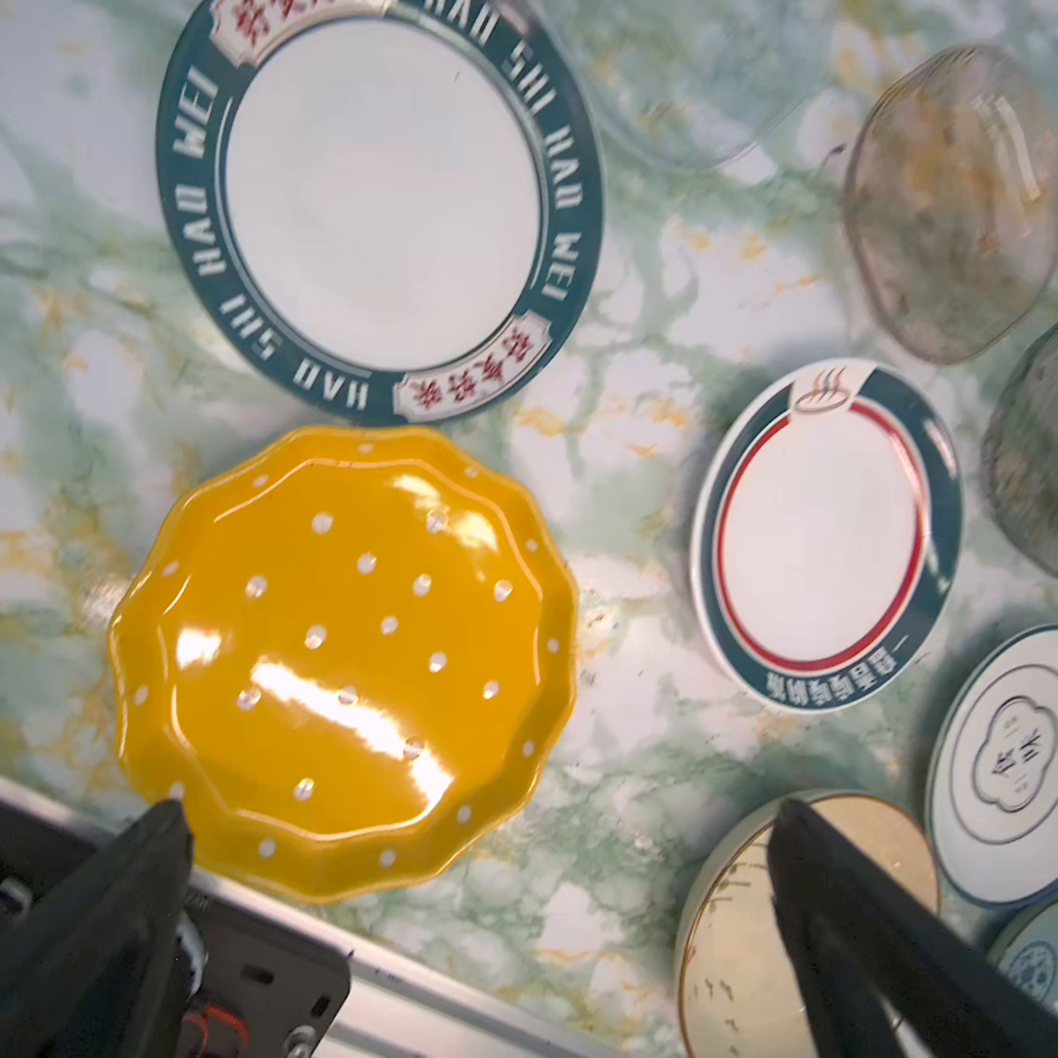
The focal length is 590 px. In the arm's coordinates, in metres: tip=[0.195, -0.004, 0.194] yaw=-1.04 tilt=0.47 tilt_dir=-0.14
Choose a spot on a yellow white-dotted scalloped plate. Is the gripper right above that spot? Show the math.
Yellow white-dotted scalloped plate: at (342, 629)
Going straight down, the gripper lands at: (343, 574)
Offset right in the picture ≈ 0.000 m
Offset up in the picture ≈ -0.024 m
Picture right, in the arm's axes = (cos(yaw), sin(yaw)) = (cos(-1.04), sin(-1.04)) = (0.506, -0.862)
Picture up, in the arm's axes = (-sin(yaw), cos(yaw)) = (0.862, 0.506)
Move = offset right × picture right + offset up × picture up = 0.000 × (0.506, -0.862) + (-0.024) × (0.862, 0.506) = (-0.021, -0.012) m
New position = tip + move = (0.195, -0.004) + (-0.021, -0.012) = (0.174, -0.016) m
Distance to move = √((-0.021)² + (-0.012)²) = 0.024 m
Lined up (within 0.02 m)? 0.024 ≥ 0.02, so no
